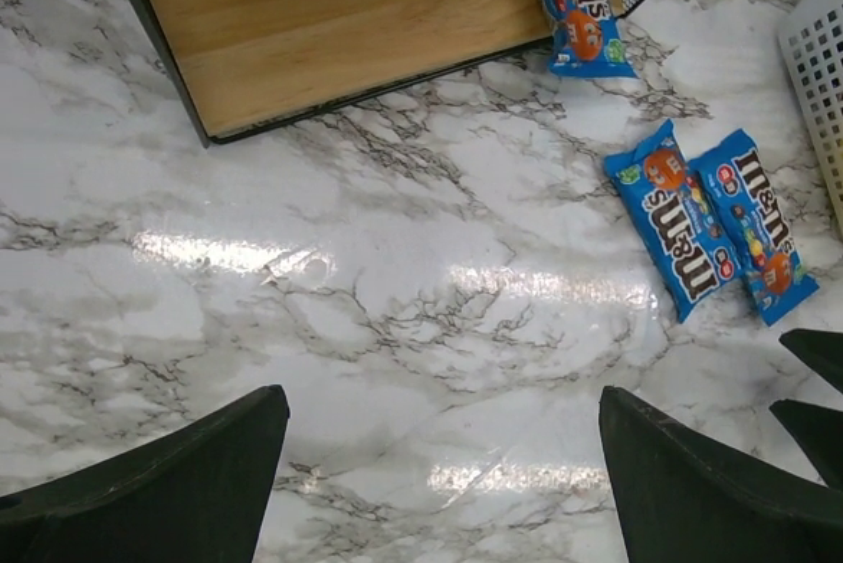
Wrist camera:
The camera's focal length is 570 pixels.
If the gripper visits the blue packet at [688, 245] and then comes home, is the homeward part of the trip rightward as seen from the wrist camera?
no

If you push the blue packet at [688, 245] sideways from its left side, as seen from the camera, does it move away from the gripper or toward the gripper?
away from the gripper

